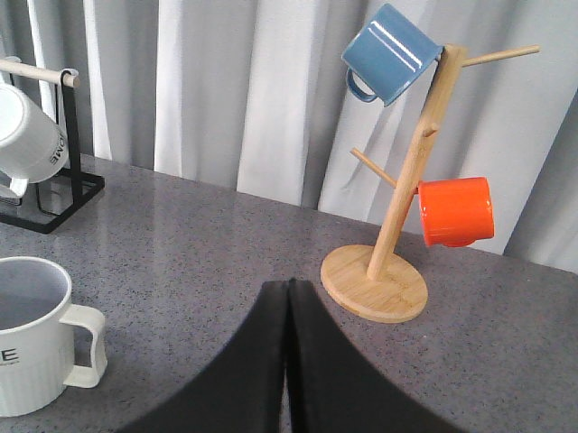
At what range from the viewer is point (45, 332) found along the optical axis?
31.8 cm

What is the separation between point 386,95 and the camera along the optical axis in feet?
1.383

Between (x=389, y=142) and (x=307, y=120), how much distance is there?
117 millimetres

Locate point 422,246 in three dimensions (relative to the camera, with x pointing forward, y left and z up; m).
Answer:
(0.647, -0.198, -0.059)

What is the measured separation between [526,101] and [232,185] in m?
0.432

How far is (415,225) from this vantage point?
26.96 inches

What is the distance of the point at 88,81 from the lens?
688 mm

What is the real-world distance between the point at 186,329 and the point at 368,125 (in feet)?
1.151

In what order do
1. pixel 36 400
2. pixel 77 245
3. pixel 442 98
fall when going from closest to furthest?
1. pixel 36 400
2. pixel 442 98
3. pixel 77 245

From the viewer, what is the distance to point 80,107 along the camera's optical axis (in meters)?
0.710

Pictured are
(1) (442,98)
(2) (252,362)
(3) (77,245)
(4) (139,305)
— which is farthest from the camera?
(3) (77,245)

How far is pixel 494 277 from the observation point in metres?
0.613

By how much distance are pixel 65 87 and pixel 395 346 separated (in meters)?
0.464

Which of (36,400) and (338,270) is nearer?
(36,400)

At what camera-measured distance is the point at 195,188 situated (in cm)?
68.7

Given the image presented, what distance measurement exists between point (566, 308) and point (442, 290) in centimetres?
16.6

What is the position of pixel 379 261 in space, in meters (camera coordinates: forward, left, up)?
(0.537, -0.113, -0.066)

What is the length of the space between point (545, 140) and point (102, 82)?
60.3 cm

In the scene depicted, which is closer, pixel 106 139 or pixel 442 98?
pixel 442 98

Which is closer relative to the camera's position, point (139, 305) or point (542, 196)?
point (139, 305)

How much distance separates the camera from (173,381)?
0.398m

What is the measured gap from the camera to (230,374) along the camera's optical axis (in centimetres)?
7.1

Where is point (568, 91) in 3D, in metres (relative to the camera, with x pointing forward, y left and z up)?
(0.520, -0.327, 0.133)
